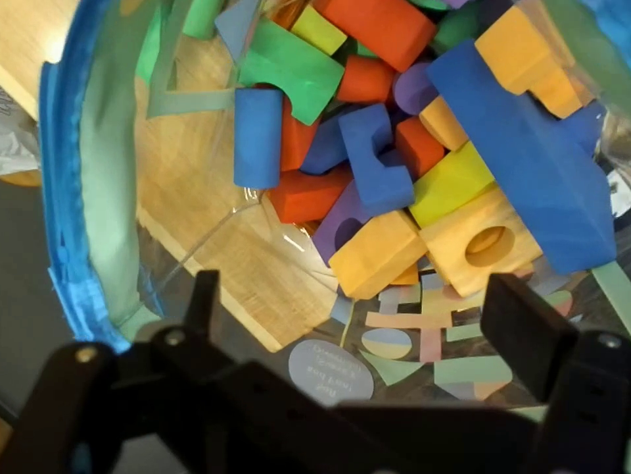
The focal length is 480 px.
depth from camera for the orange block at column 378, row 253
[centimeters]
About 38.9cm
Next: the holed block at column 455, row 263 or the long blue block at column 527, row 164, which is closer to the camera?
The long blue block
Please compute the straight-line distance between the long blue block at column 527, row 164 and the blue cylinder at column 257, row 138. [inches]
About 7.5in
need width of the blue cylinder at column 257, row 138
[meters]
About 0.037m
